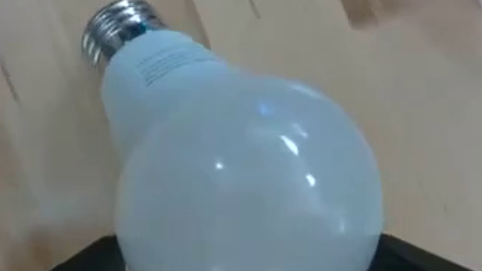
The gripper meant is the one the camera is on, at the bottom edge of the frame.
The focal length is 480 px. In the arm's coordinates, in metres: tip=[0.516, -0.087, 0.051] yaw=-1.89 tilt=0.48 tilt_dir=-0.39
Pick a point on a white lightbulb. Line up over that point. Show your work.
White lightbulb: at (245, 206)
Where the gripper would land: (259, 256)
Error right in the picture ≈ -0.005 m
Error up in the picture ≈ 0.010 m
Picture right, in the arm's axes = (cos(yaw), sin(yaw)) = (cos(-1.89), sin(-1.89)) = (-0.314, -0.949)
Picture up, in the arm's axes = (-sin(yaw), cos(yaw)) = (0.949, -0.314)
Move = error right × picture right + error up × picture up = -0.005 × (-0.314, -0.949) + 0.010 × (0.949, -0.314) = (0.011, 0.002) m
New position = tip + move = (0.516, -0.087) + (0.011, 0.002) = (0.527, -0.085) m
Length of the move = √(0.011² + 0.002²) = 0.011 m
Lined up before the move (within 0.02 m)? 0.011 < 0.02, so yes
